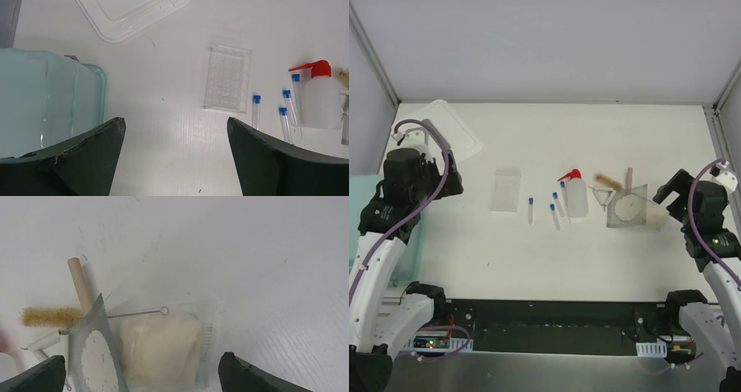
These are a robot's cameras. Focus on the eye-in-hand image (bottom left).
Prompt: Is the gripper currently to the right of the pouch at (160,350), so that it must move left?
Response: No.

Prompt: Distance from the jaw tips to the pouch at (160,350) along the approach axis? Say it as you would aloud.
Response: Eight centimetres.

